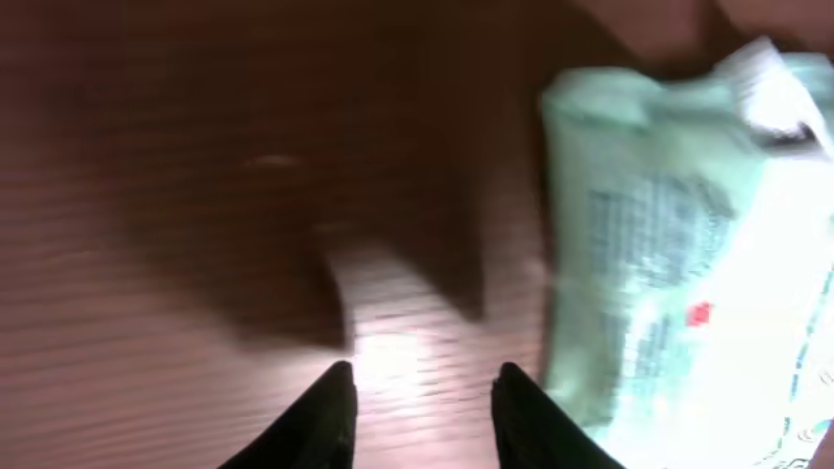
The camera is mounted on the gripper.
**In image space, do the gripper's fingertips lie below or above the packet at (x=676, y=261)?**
In the photo, the gripper's fingertips are below the packet at (x=676, y=261).

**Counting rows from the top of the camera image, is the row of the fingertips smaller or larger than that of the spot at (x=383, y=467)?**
The row number is smaller for the fingertips.

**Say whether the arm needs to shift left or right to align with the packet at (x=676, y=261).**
To center on the packet at (x=676, y=261), the arm must translate right.

